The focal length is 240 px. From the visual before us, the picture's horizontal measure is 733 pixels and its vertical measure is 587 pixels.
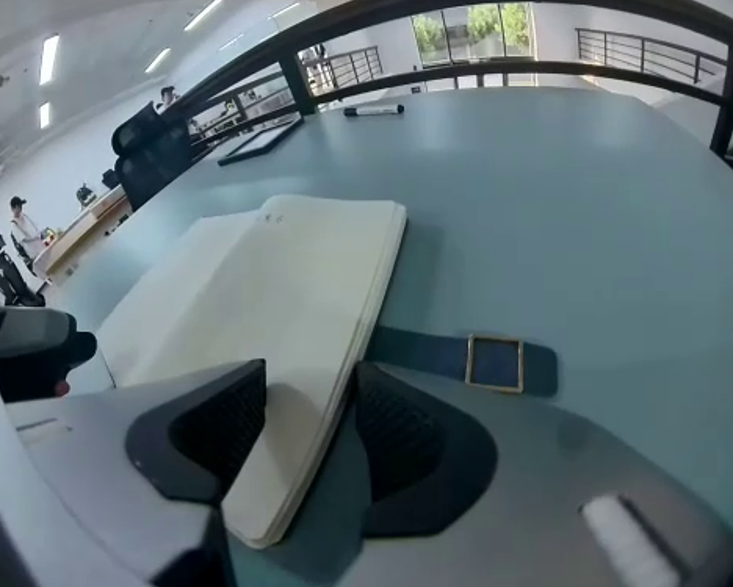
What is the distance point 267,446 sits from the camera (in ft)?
0.338

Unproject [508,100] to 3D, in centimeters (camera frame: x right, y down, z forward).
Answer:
(26.1, -30.4, 30.1)

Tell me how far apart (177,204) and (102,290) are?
8.69 inches

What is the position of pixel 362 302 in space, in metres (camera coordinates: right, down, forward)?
(-0.002, 0.005, 0.125)

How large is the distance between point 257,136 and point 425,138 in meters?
0.479

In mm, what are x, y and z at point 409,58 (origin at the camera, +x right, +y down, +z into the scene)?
(1299, -5186, 3817)

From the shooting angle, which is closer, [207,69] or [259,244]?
[259,244]

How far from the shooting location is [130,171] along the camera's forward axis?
0.686m

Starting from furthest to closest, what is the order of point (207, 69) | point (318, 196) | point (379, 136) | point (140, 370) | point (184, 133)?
point (207, 69), point (184, 133), point (379, 136), point (318, 196), point (140, 370)

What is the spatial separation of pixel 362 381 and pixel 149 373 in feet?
0.446

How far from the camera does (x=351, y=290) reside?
0.130 metres

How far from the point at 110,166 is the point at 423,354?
587.7cm

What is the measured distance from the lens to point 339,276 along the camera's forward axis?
0.449 ft

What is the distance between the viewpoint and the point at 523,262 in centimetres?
13.3

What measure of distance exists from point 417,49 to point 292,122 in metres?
6.035

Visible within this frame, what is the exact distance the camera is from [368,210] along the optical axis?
6.45 inches

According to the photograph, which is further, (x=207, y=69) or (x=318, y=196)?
(x=207, y=69)

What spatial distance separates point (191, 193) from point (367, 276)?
0.454 metres

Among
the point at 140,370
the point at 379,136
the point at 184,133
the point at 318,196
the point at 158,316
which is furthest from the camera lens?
the point at 184,133

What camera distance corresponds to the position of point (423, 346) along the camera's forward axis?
11.7 centimetres

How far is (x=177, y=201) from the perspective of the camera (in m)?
0.355

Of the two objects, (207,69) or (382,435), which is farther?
(207,69)

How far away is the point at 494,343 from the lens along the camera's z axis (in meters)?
0.109
